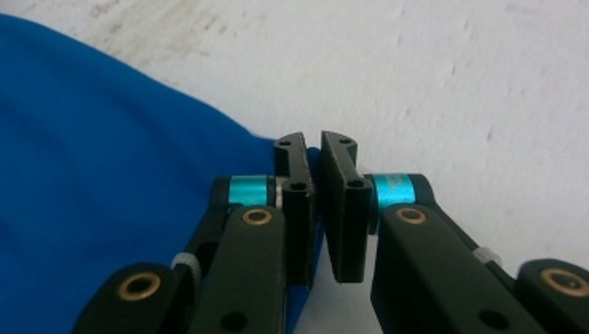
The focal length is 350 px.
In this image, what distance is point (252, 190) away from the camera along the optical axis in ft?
0.290

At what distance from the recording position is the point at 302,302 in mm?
106

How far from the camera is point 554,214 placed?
4.20 inches

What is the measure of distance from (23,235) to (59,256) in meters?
0.023

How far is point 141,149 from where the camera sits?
0.471 feet

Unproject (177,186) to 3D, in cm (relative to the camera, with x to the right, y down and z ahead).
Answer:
(-4.5, 0.7, 13.0)

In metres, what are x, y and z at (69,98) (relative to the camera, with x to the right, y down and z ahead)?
(-0.115, -0.035, 0.170)

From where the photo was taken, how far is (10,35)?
8.18 inches

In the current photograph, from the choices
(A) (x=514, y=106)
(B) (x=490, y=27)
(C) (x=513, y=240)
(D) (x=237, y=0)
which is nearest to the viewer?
(C) (x=513, y=240)

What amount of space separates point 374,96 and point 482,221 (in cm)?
6.1

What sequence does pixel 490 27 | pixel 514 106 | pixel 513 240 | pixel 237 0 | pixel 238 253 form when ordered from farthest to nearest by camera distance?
1. pixel 237 0
2. pixel 490 27
3. pixel 514 106
4. pixel 513 240
5. pixel 238 253

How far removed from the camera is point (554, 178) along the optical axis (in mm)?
112

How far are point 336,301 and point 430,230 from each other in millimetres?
48

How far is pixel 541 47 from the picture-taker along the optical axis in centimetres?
13.9

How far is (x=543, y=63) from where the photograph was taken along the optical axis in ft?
0.444

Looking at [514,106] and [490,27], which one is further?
[490,27]

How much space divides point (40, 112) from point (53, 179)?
49mm

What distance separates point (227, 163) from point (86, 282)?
0.061 metres

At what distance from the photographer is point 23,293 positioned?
0.112 metres

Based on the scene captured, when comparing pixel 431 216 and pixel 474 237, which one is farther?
pixel 474 237

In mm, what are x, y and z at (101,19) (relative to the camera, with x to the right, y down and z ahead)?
(-123, -94, 213)

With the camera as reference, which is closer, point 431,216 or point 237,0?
point 431,216

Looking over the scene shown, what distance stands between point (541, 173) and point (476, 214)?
0.026m
